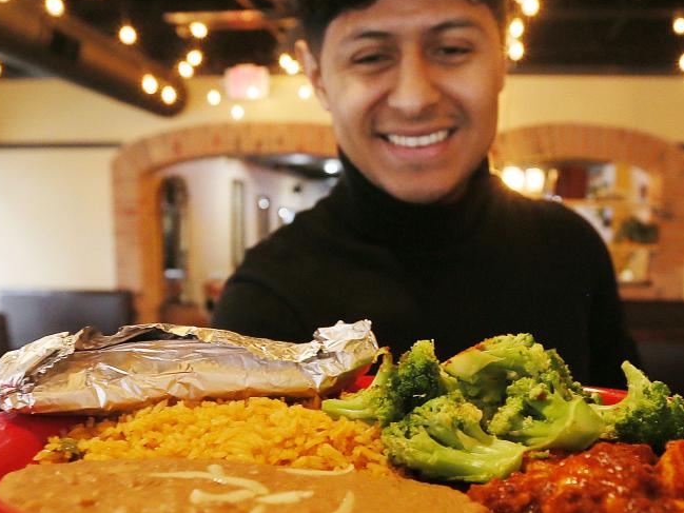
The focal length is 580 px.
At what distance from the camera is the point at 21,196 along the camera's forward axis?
26.1 ft

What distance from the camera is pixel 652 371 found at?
3.28 meters

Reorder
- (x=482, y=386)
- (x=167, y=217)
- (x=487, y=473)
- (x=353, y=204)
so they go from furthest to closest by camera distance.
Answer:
(x=167, y=217), (x=353, y=204), (x=482, y=386), (x=487, y=473)

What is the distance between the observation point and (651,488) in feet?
2.08

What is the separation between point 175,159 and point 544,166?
4666 mm

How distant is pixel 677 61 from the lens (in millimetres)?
5469

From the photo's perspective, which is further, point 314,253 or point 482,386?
point 314,253

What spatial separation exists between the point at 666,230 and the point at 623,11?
243cm

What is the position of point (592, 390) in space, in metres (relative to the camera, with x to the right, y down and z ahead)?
(0.47, 0.25, 1.01)

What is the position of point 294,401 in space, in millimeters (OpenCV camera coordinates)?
(-71, 247, 1013)

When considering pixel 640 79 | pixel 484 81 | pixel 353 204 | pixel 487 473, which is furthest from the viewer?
pixel 640 79

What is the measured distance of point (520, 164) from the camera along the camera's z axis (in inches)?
254

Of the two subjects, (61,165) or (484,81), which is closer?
(484,81)

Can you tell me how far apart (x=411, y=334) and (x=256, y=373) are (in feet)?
1.31

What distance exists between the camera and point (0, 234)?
8080mm

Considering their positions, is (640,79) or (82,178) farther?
(82,178)

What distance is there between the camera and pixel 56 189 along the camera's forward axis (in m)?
7.87

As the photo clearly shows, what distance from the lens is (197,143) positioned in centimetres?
731

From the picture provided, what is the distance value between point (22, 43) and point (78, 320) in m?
2.87

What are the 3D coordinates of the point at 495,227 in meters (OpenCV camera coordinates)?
(0.39, -0.07, 1.40)

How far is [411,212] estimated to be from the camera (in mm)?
1301

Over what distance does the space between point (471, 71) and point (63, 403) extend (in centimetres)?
91

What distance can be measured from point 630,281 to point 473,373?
6.08m
